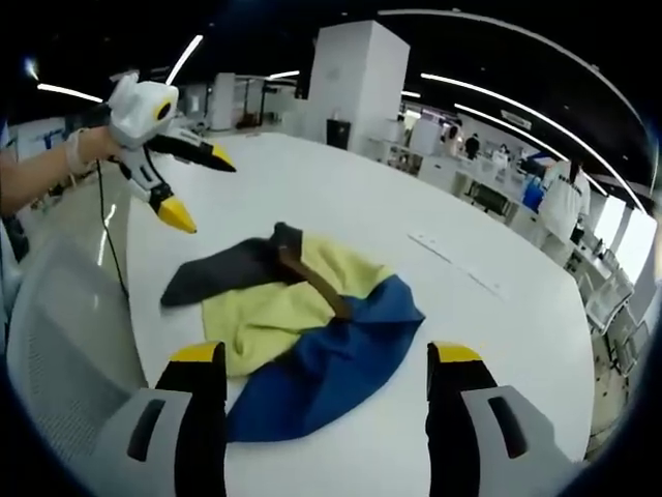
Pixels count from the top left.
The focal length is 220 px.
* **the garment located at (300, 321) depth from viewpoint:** 25 centimeters
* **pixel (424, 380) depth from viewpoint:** 22 centimeters
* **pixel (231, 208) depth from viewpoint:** 50 centimeters
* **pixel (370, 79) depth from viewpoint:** 222 centimeters
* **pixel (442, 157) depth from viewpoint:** 216 centimeters
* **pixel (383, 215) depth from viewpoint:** 58 centimeters
